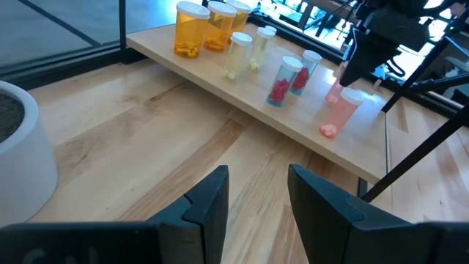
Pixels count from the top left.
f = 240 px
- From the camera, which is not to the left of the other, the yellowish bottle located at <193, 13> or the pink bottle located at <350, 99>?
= the pink bottle
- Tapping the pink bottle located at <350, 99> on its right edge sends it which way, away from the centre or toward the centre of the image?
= toward the centre
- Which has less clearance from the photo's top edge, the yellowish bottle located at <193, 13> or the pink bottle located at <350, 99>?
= the yellowish bottle
